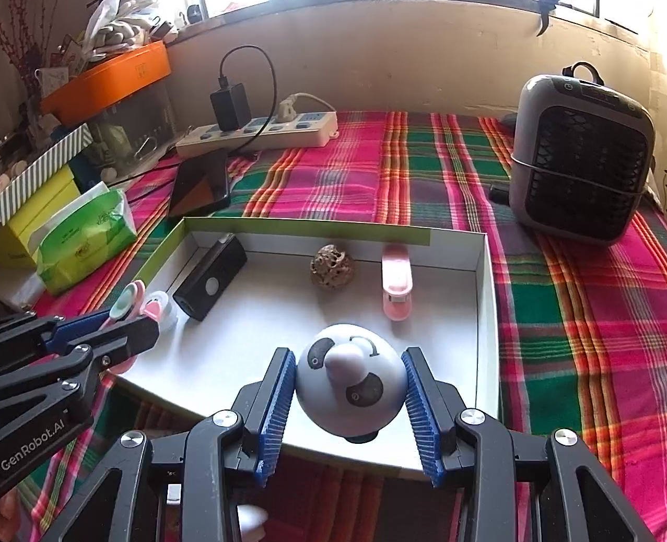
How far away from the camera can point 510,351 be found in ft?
0.553

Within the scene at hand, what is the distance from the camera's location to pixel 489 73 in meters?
0.403

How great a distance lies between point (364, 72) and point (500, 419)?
521mm

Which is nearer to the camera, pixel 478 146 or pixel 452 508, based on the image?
pixel 452 508

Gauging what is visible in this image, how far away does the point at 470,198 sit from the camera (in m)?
0.274

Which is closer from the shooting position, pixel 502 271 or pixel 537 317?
pixel 537 317

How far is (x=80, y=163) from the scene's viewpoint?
45.2 centimetres

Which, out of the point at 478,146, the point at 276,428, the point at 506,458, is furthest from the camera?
the point at 478,146

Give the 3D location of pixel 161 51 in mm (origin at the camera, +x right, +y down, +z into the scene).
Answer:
(-321, -404, 428)

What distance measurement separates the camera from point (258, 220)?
0.236 m

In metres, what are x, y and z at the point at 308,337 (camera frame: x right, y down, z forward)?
(-0.016, 0.041, 0.197)

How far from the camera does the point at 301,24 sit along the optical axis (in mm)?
418

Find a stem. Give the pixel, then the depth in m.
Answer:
[253,523], 0.107 m

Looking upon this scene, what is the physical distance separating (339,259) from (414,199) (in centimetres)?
12.4

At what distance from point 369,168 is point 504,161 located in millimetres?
165

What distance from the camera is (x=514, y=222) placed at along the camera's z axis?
0.247 meters

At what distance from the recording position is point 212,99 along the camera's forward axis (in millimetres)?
399

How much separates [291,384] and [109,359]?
87 millimetres

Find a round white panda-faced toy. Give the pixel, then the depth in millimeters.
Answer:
(347, 380), 102 millimeters
